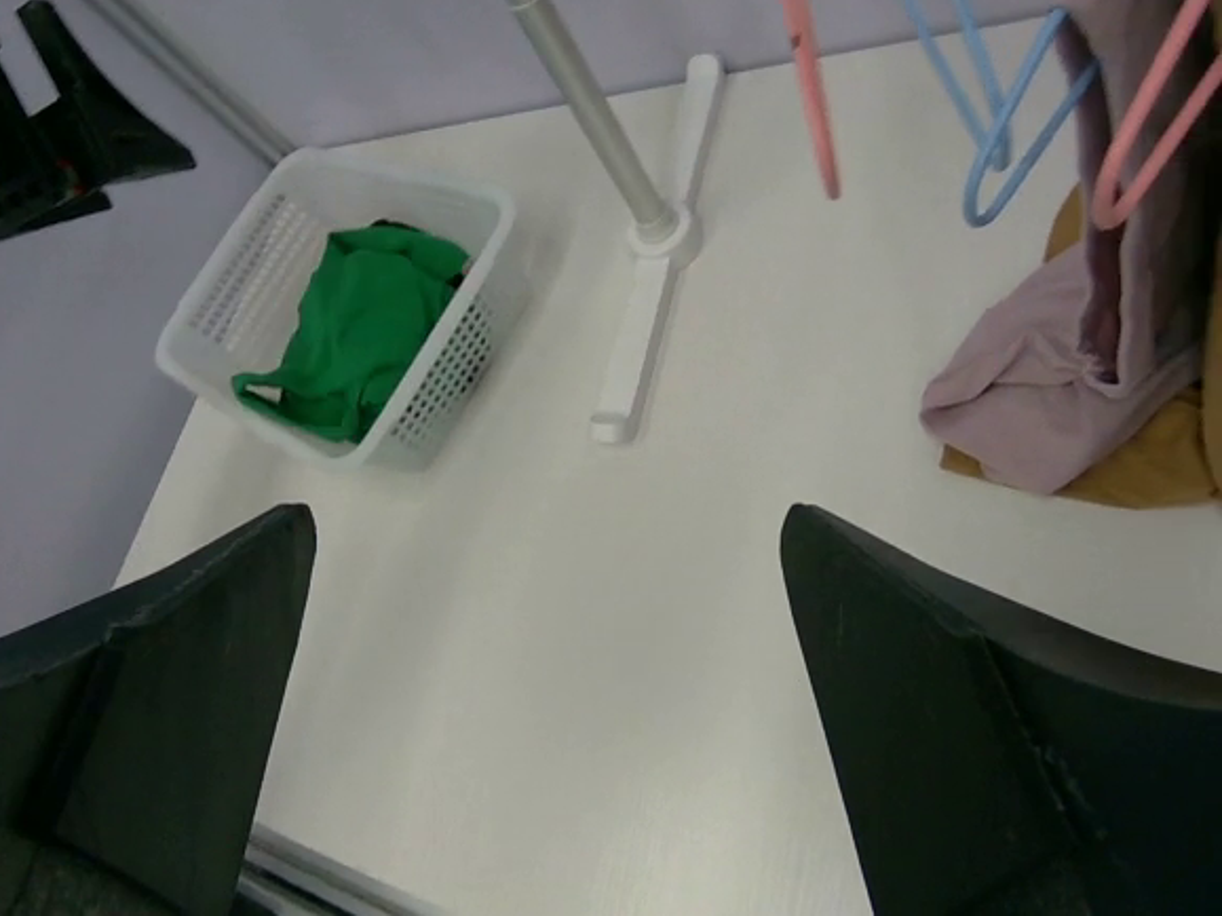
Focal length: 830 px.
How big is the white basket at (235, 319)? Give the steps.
True size: about 26.1 cm
Opposite edges: (269, 439), (433, 175)
Size in the image = sqrt((433 - 269)^2 + (439 - 175)^2) = 311 px
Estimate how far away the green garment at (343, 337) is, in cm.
71.8
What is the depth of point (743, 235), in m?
0.654
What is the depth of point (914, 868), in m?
0.097
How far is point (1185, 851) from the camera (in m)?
0.058
